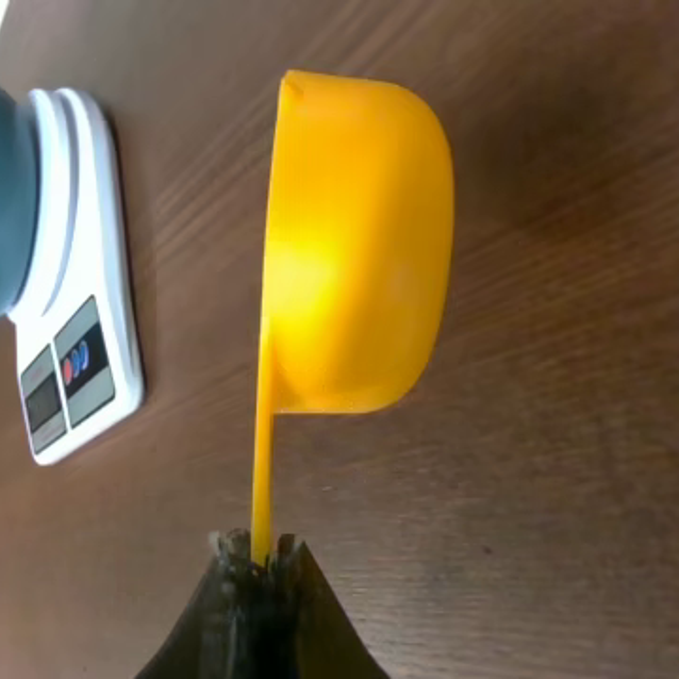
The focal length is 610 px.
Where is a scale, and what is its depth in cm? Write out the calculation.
Pixel: (70, 314)
Edge pixels: (43, 92), (87, 440)
Size in the image = sqrt((87 - 43)^2 + (440 - 92)^2) = 351 px
Actual size ≈ 20.2 cm
Depth = focal length * actual size / size in the image = 610 * 20.2 / 351 = 35.1 cm
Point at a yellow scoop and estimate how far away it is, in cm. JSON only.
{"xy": [359, 238], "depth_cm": 9.8}
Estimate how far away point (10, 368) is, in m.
0.522
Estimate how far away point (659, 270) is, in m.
0.122
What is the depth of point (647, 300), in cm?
12.3
